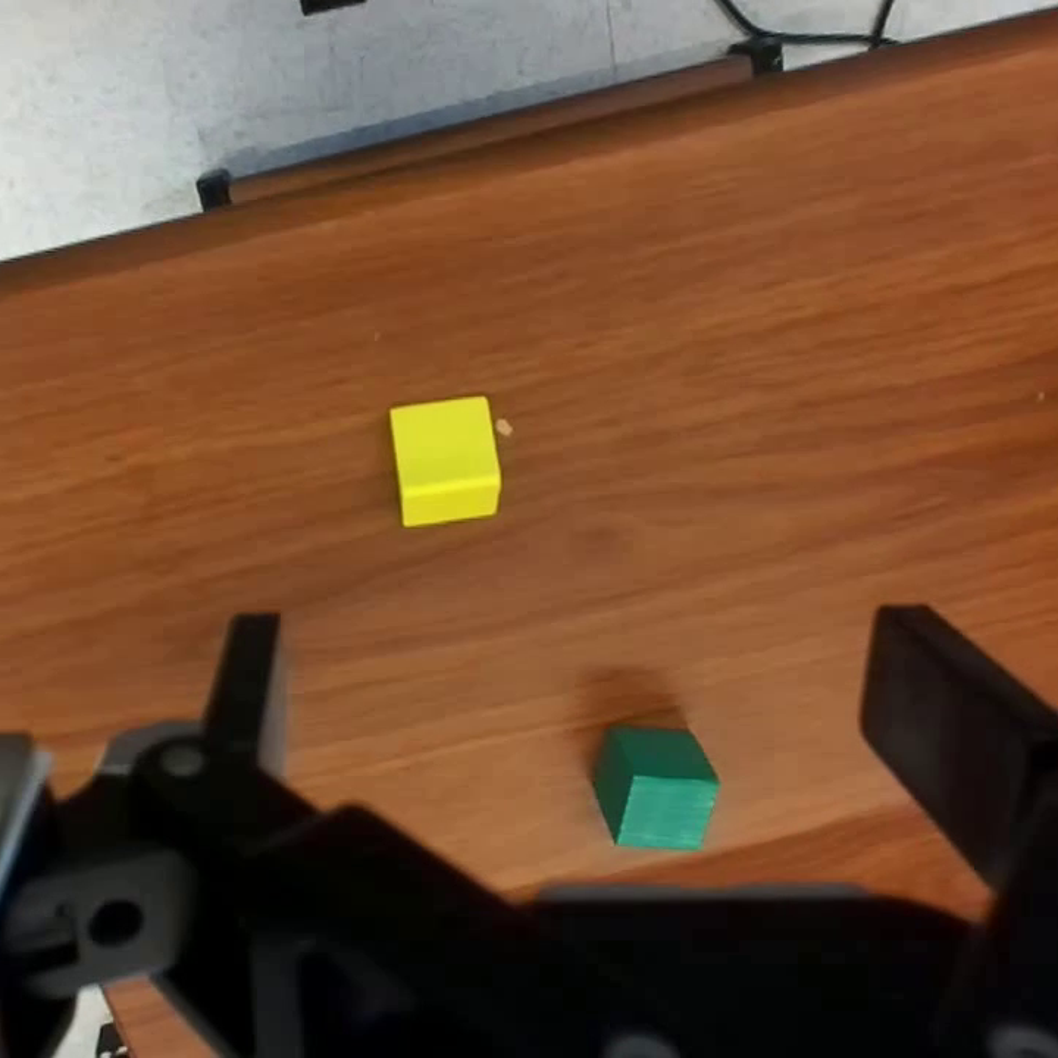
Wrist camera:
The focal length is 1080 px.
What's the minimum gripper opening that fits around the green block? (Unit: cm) approximately 4.3 centimetres
